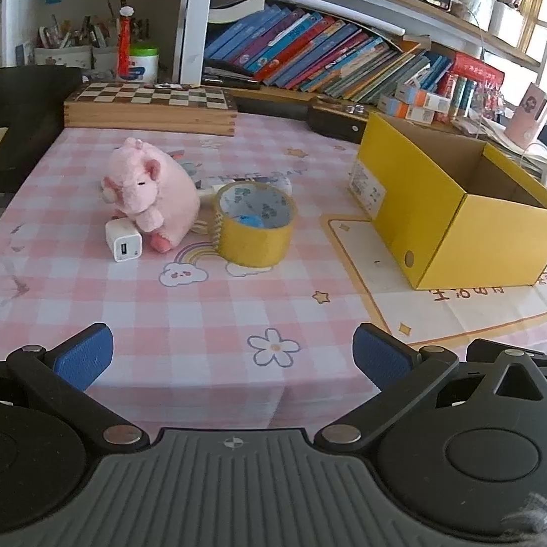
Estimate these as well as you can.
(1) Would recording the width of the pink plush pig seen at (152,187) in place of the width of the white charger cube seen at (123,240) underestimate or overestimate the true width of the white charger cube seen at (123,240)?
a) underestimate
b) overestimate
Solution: b
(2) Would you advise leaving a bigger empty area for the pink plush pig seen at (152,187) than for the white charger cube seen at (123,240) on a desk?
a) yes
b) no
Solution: a
